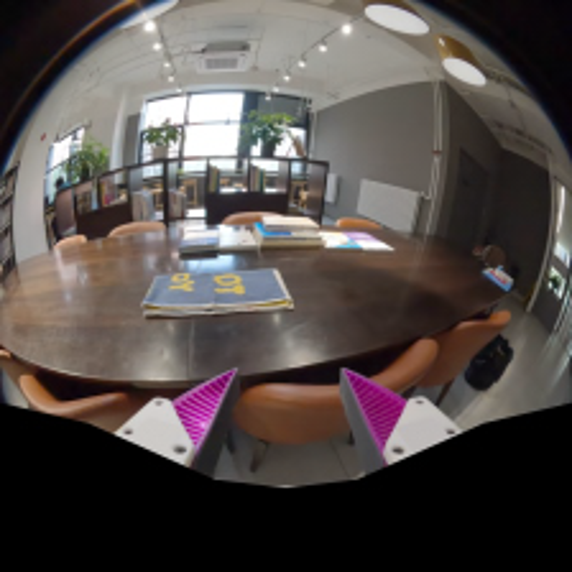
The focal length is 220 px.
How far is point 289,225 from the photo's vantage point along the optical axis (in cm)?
90.6

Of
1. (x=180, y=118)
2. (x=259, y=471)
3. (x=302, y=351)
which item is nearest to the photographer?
(x=302, y=351)

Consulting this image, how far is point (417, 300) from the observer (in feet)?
2.037

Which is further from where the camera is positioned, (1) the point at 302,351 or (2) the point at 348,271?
(2) the point at 348,271

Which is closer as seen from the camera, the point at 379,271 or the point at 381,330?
the point at 381,330

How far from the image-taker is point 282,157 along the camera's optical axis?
1.812m

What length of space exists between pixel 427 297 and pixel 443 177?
2514mm

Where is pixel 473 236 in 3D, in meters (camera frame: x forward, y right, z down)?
(2.502, 2.960, -0.775)

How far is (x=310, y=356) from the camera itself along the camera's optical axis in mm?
403

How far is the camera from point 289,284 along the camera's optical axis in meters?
0.633

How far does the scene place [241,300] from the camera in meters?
0.520

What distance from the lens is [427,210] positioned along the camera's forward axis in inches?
97.58

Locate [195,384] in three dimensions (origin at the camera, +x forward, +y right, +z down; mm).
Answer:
(327, -153, 166)

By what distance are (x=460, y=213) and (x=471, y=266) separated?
2.021 m

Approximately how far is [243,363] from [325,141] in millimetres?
5821

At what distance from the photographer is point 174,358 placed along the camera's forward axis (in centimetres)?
35.7

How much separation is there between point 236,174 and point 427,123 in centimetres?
467.8

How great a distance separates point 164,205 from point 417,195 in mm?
3056

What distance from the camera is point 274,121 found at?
158.1 centimetres

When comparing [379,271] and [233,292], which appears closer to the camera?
[233,292]

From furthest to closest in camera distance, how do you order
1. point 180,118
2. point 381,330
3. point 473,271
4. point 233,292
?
1. point 180,118
2. point 473,271
3. point 233,292
4. point 381,330

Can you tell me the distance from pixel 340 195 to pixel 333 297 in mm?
4634

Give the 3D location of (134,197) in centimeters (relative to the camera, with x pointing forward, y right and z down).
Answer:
(155.8, -138.5, -79.4)
